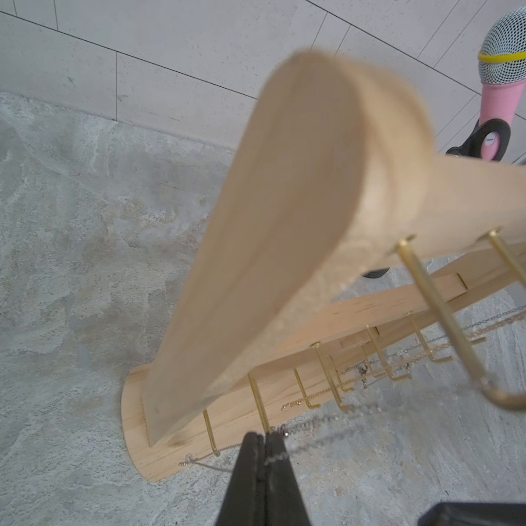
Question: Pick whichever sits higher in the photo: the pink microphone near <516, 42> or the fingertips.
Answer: In the photo, the pink microphone near <516, 42> appears higher than the fingertips.

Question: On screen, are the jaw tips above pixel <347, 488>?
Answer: Yes.

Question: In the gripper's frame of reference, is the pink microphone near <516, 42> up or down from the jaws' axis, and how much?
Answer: I'd say 14.1 cm up.

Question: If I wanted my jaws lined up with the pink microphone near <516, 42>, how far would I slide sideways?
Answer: From here, 21.4 cm right.

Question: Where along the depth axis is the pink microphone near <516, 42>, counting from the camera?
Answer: 25.2 cm, roughly.

